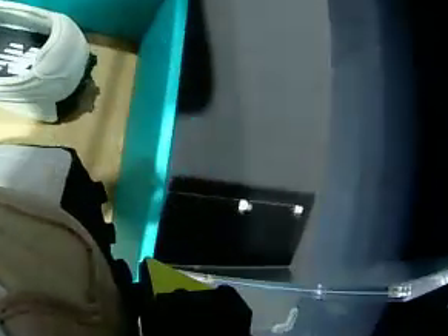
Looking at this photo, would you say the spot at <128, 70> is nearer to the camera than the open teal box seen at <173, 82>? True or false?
false
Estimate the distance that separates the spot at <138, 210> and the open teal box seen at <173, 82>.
9.7cm
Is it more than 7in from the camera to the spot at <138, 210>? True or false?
true
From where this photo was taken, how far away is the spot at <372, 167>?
152.5cm
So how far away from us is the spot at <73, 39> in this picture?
19.5cm
